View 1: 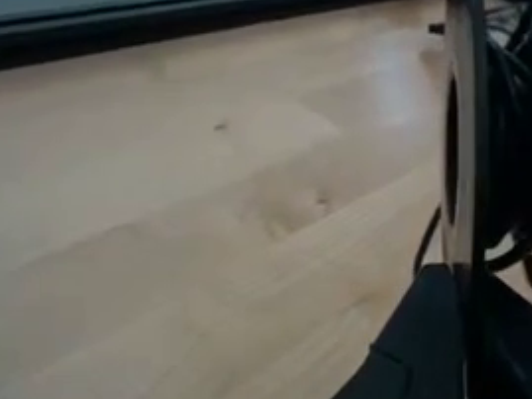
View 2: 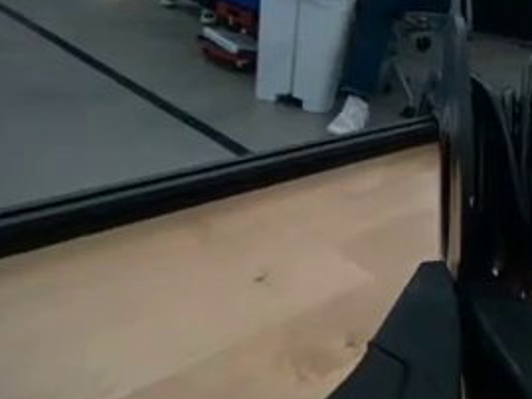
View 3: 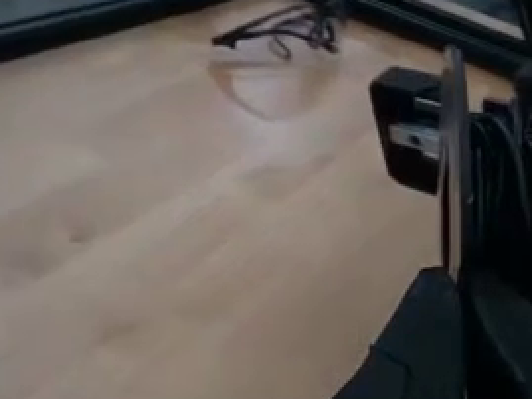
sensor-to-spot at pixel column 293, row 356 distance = 27 cm
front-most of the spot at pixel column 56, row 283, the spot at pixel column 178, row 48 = The spot at pixel column 56, row 283
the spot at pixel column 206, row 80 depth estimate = 47 cm
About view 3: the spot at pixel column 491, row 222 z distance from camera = 13 cm
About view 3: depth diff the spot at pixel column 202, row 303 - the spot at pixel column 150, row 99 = -15 cm
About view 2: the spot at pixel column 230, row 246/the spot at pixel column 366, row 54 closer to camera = The spot at pixel column 230, row 246
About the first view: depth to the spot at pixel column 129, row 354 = 22 cm
